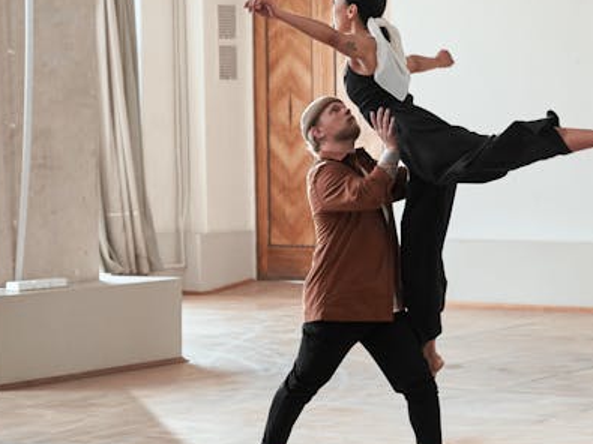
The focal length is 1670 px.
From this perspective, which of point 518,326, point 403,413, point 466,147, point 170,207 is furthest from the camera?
point 170,207

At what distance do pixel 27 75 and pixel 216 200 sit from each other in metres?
4.99

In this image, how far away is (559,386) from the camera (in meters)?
7.67

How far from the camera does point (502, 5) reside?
1139 cm

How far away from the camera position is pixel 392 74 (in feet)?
17.8

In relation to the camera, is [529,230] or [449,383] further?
[529,230]

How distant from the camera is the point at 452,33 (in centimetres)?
1159

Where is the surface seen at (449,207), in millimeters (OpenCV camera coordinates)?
(501, -46, 5441)

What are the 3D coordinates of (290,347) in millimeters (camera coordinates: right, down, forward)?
(-33, 700, 9348)

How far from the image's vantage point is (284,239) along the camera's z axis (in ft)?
43.0

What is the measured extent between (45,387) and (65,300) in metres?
0.44

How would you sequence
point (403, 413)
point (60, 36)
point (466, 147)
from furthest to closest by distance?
point (60, 36)
point (403, 413)
point (466, 147)

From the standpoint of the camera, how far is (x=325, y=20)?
12.4 metres

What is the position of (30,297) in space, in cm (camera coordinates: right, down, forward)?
(-125, 36, 797)

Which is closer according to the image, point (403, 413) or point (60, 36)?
point (403, 413)

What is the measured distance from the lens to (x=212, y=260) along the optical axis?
12.9 metres

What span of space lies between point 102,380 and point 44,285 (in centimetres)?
54

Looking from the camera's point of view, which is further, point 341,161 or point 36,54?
point 36,54

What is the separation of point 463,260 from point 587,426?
5.07 m

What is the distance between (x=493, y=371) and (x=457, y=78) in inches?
149

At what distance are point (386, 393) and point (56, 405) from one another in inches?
57.8

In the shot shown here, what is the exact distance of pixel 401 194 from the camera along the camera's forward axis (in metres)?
5.35

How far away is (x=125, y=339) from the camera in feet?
27.7
